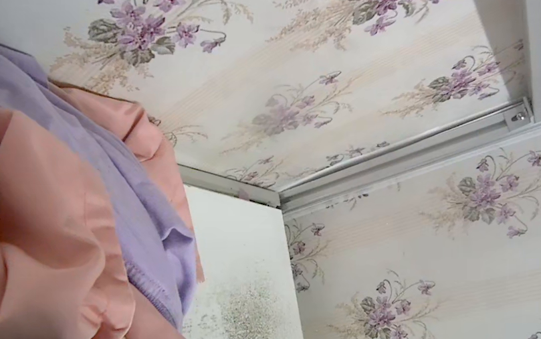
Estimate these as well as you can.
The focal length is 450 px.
Say the depth of the surface at [395, 11]. Answer in centimetres. Answer in JSON.

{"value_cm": 41.6}

Camera-to-surface at [200, 331] range? Answer in centimetres. Answer in JSON.

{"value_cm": 47.4}

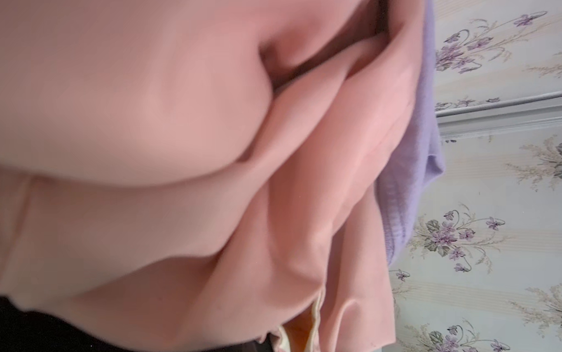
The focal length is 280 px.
Say the depth of the surface at [487, 157]. Answer in centimetres. Answer in JSON.

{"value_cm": 60.4}

Camera-to-surface at [461, 144] range? Answer in centimetres. Answer in JSON.

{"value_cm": 62.5}

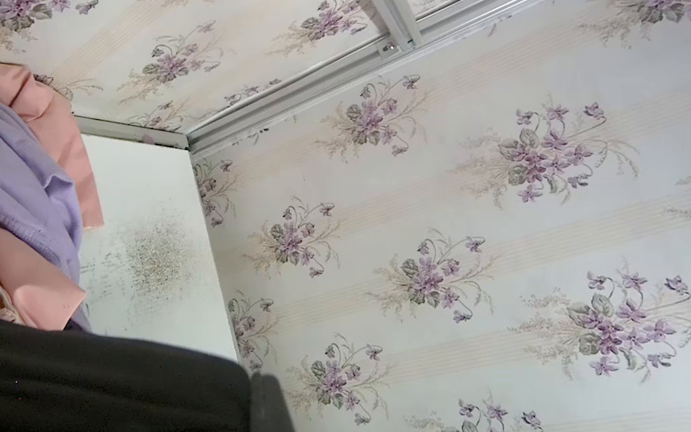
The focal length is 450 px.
Say the depth of the surface at [282, 10]. Answer in centimetres. Answer in JSON.

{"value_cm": 51.0}

Camera-to-surface at [399, 174] range? Answer in centimetres. Answer in JSON.

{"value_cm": 70.8}

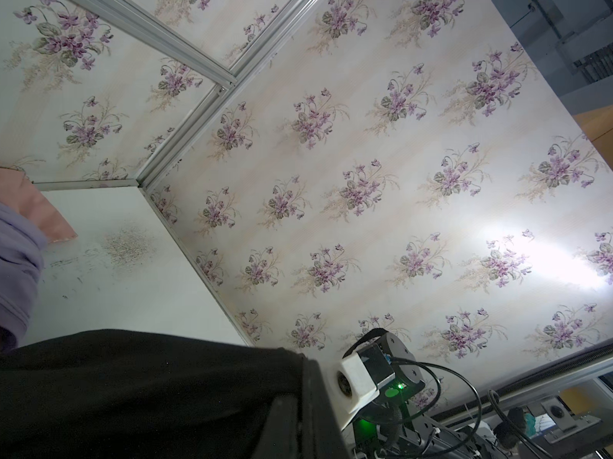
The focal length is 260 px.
Say the depth of the surface at [378, 362]. Answer in centimetres. Answer in JSON.

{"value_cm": 22.9}

Camera-to-surface at [263, 249] range? Answer in centimetres. Answer in JSON.

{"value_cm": 77.7}

